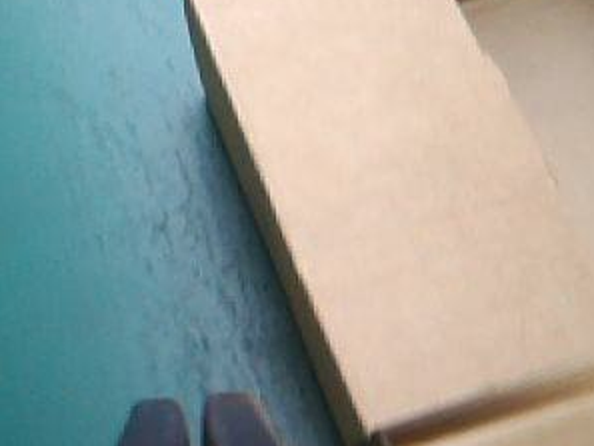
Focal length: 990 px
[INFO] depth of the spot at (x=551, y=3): 0.48 m
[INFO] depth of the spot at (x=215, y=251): 0.44 m
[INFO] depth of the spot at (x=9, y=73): 0.46 m
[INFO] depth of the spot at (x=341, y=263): 0.32 m
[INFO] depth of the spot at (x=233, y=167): 0.45 m
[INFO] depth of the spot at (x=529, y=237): 0.33 m
